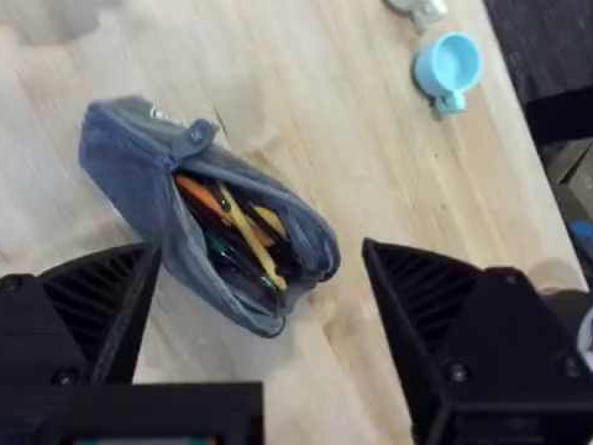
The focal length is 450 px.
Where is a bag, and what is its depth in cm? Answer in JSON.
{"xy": [136, 146], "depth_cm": 30.7}
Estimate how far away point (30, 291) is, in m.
0.139
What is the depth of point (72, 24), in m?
0.370
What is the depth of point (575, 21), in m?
1.650
